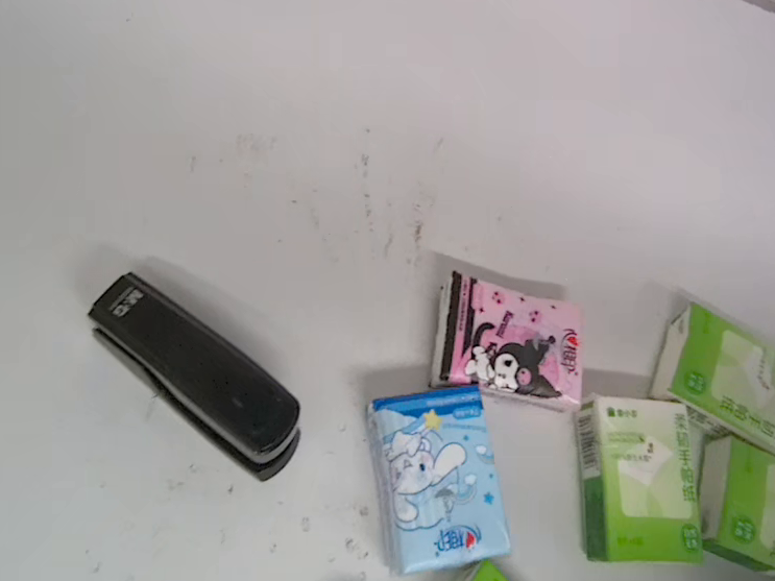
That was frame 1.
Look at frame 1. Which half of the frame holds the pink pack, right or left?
Right.
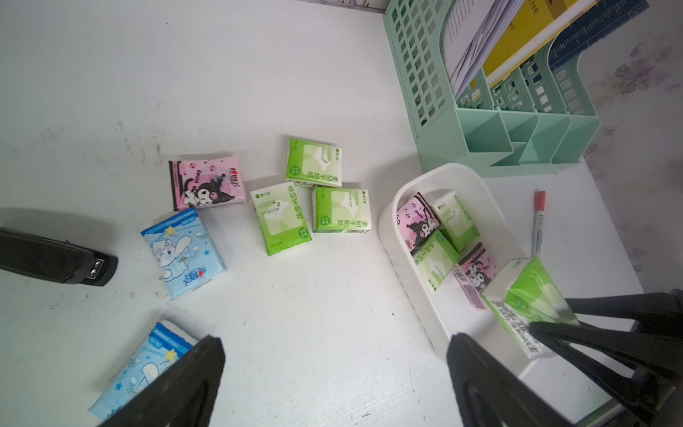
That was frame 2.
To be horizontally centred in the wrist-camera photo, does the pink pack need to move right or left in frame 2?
Right.
